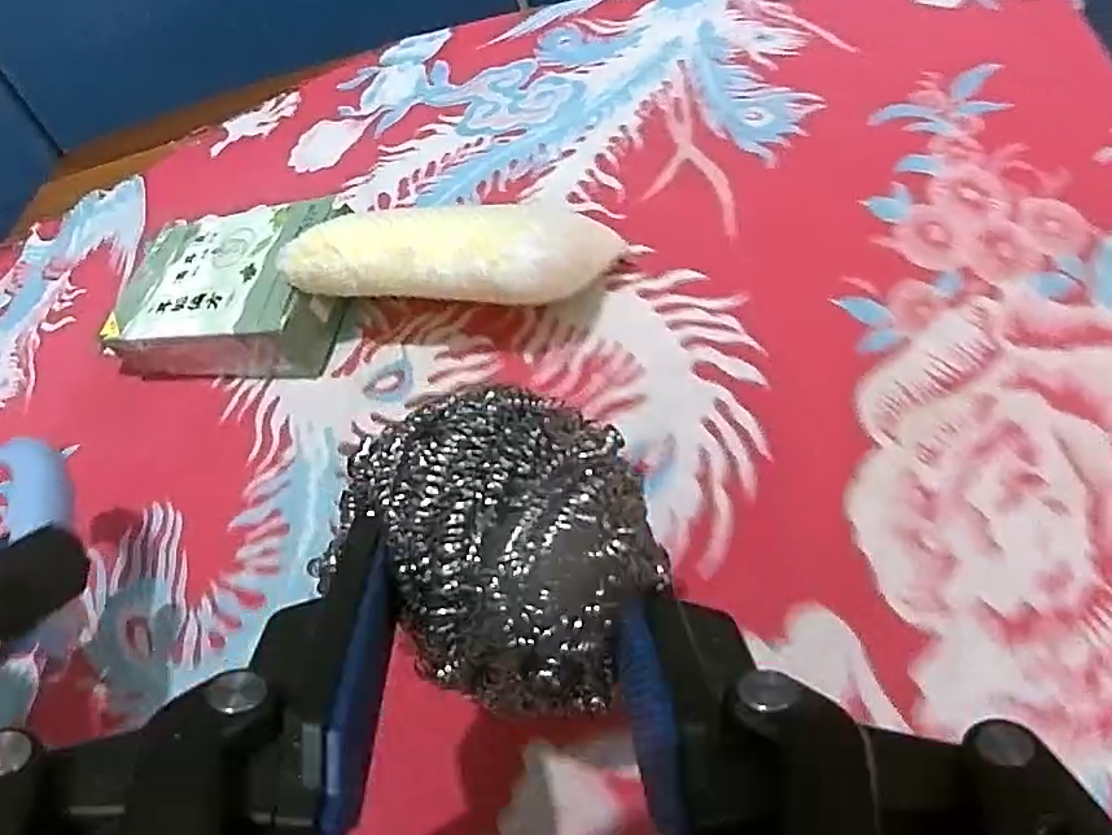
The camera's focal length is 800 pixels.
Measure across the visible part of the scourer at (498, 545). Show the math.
True size ≈ 4.4 cm
Opposite edges: (437, 684), (560, 406)
Size in pixels = √((560 − 437)² + (684 − 406)²) = 304 px
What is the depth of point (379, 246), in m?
0.213
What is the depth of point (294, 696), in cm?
7.7
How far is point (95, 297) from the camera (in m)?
0.333
